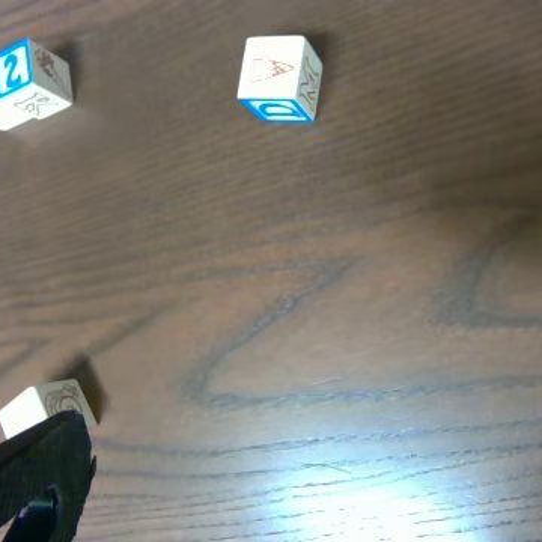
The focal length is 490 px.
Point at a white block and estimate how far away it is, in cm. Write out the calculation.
Pixel: (280, 82)
Endpoints: (277, 121), (282, 36)
Size in pixels = sqrt((282 - 277)^2 + (121 - 36)^2) = 85 px
Actual size ≈ 3.9 cm
Distance = focal length * actual size / size in pixels = 490 * 3.9 / 85 = 22.5 cm
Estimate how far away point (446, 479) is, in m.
0.21
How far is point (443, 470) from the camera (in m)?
0.21
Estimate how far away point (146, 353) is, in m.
0.27
